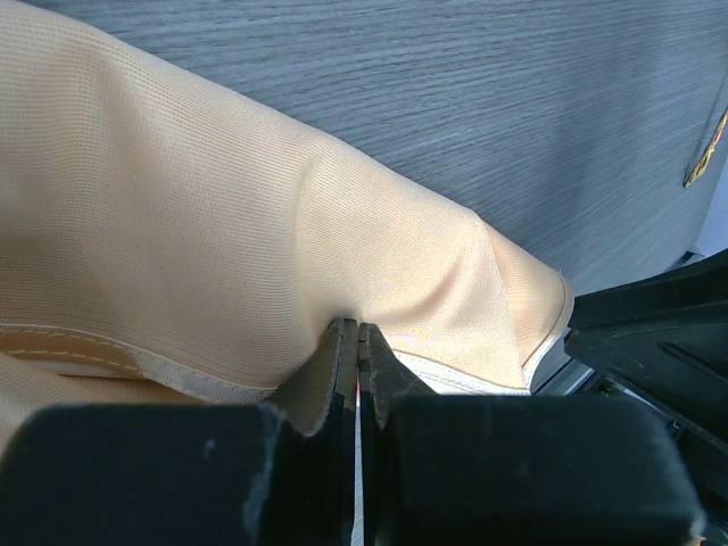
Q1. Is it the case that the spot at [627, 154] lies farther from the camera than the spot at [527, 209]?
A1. Yes

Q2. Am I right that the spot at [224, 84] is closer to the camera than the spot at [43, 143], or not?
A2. No

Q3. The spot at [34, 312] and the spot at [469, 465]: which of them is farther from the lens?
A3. The spot at [34, 312]

